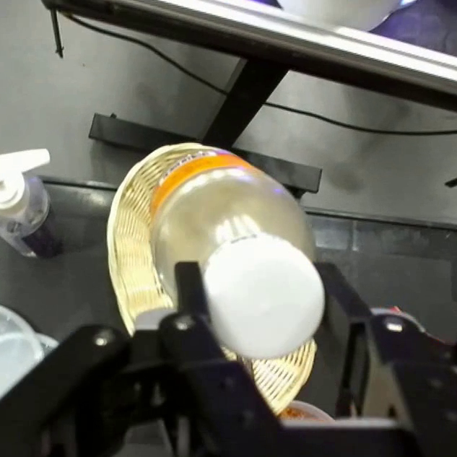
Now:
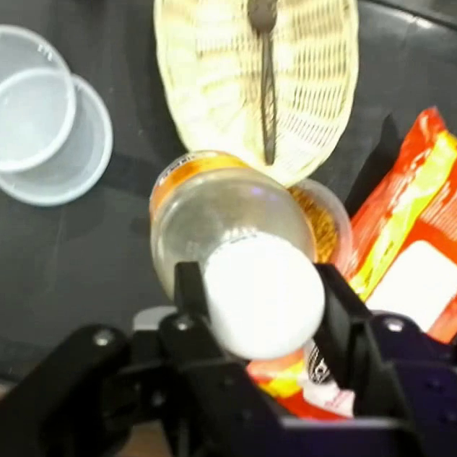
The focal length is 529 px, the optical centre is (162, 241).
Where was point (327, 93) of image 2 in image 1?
hidden
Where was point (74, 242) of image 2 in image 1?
out of view
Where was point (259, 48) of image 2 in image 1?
hidden
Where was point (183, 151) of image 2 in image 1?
hidden
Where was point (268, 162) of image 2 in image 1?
hidden
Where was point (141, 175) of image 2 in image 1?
hidden
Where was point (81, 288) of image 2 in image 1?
out of view
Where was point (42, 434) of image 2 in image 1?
on the gripper
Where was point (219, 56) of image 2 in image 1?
hidden
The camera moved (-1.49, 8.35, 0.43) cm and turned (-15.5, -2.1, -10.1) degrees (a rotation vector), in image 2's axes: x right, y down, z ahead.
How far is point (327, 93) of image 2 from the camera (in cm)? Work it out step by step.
Match in image 1: hidden, so can't triangulate
Estimated depth ≈ 45.2 cm
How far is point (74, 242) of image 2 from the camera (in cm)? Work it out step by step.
Match in image 1: out of view, so can't triangulate
Estimated depth ≈ 49.5 cm
